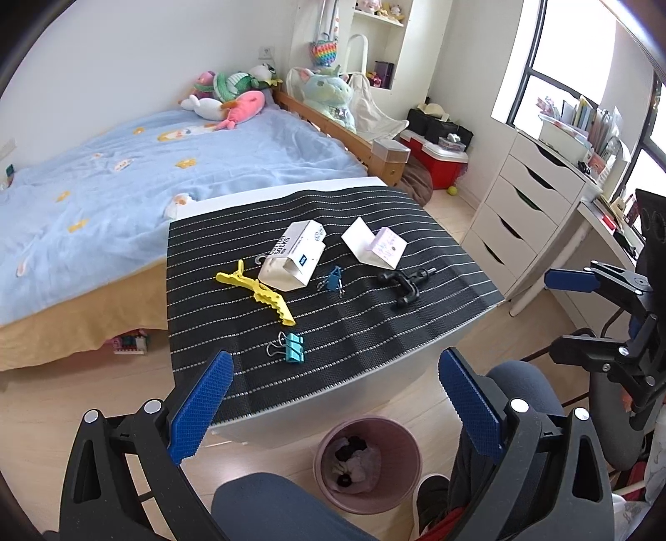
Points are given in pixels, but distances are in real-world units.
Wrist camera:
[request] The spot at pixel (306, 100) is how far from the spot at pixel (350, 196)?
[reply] 0.94 m
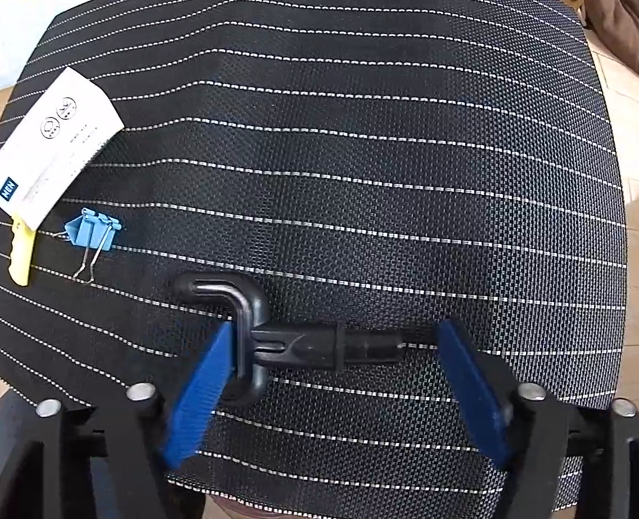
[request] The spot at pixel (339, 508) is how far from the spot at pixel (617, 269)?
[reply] 0.16 m
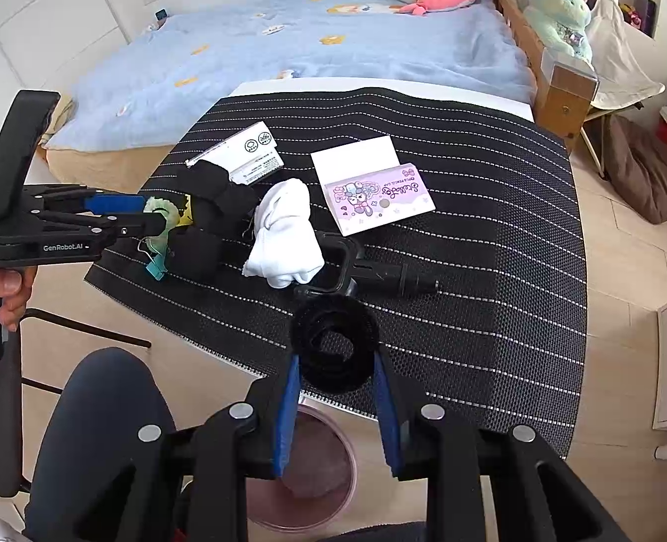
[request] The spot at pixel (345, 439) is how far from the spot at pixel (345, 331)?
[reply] 0.34 m
